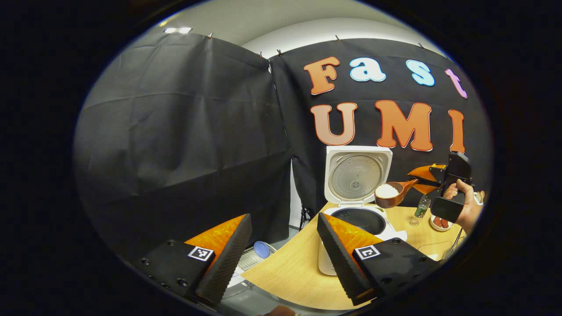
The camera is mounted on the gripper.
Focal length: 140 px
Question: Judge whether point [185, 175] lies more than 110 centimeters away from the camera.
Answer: No.

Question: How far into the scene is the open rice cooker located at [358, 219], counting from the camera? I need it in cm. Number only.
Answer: 45.8

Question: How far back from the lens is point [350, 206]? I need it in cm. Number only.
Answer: 48.5

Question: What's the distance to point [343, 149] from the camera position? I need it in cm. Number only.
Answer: 41.4

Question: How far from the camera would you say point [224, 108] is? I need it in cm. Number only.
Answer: 63.0

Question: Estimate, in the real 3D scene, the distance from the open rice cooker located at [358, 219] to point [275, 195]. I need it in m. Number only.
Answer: 0.663

